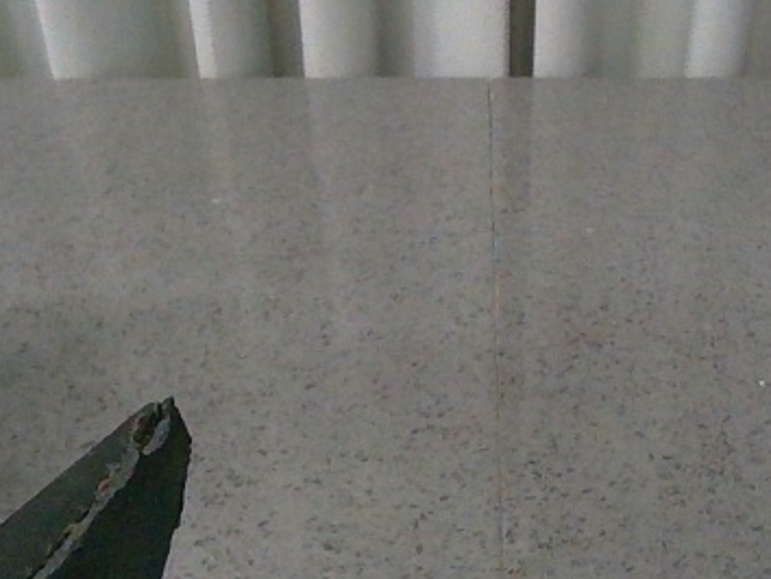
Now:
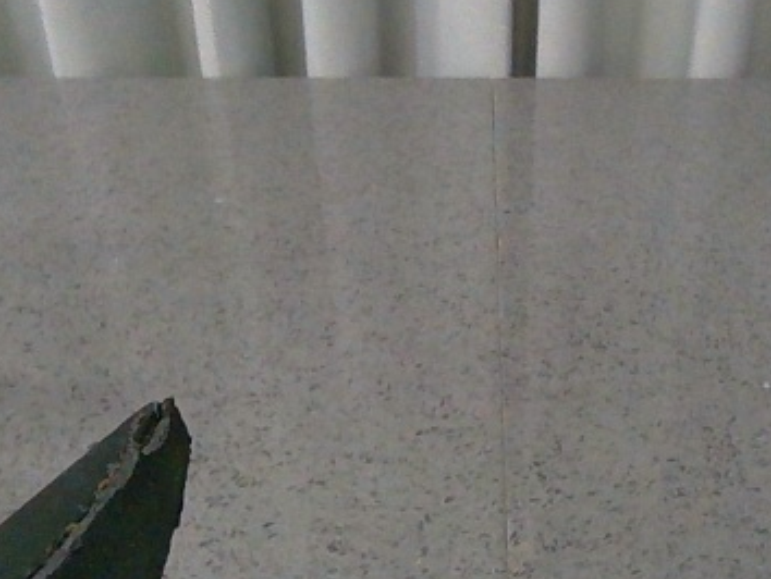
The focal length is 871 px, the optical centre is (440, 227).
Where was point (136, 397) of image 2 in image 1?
[131, 396]
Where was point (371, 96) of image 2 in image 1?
[368, 96]
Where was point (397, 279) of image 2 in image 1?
[393, 278]
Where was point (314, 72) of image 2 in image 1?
[312, 73]
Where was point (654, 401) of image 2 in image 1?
[649, 399]
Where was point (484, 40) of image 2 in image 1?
[481, 39]
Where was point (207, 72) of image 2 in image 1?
[205, 73]
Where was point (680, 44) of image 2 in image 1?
[677, 43]
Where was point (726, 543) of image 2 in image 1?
[720, 540]
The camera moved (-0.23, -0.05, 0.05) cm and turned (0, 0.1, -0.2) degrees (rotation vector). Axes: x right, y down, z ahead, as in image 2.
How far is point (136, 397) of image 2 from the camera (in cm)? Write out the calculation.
In image 1: (131, 396)
Lens distortion: small
Corrected for the turn = (131, 396) rotated by (0, -0.1, 0.2) degrees = (129, 395)
Shift in x = 129 − 136 = -7 px, too small to triangulate
Estimated depth ≈ 35.3 cm
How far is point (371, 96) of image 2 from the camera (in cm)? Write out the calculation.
In image 1: (368, 96)
Lens distortion: small
Corrected for the turn = (368, 96) rotated by (0, -0.1, 0.2) degrees = (367, 96)
Shift in x = 367 − 371 = -4 px, too small to triangulate
Estimated depth ≈ 64.0 cm
